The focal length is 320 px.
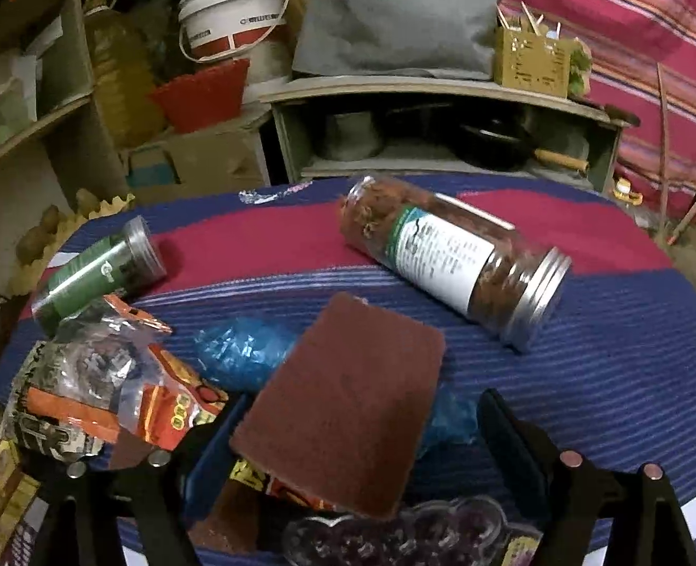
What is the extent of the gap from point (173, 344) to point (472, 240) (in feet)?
0.637

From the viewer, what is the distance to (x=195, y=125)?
57.3 centimetres

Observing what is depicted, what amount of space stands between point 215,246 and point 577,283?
11.20 inches

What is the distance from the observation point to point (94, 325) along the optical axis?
6.73 inches

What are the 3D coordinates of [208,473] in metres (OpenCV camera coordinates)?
(-0.039, 0.050, 0.071)

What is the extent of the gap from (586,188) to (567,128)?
14.9cm

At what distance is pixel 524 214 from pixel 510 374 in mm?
150

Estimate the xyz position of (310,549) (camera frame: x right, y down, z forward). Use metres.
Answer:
(-0.017, 0.104, 0.096)

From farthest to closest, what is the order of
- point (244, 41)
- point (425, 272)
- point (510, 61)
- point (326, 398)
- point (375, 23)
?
1. point (244, 41)
2. point (375, 23)
3. point (510, 61)
4. point (425, 272)
5. point (326, 398)

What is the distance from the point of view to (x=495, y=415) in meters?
0.090

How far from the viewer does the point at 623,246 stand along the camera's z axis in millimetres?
201

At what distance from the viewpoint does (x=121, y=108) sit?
54.6 centimetres

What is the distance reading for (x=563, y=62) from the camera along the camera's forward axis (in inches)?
17.19

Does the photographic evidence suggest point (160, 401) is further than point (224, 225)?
No

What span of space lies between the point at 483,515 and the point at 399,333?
0.085 metres

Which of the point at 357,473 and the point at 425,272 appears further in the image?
the point at 425,272

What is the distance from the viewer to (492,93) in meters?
0.488

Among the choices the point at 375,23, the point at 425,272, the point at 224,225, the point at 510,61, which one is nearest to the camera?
the point at 425,272

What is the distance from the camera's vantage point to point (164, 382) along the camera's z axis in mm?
115

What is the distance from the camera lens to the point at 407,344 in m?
0.127

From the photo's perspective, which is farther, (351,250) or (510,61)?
(510,61)

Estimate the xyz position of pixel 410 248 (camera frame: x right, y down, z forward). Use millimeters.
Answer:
(34, -19, 177)

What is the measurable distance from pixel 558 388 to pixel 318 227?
8.10 inches
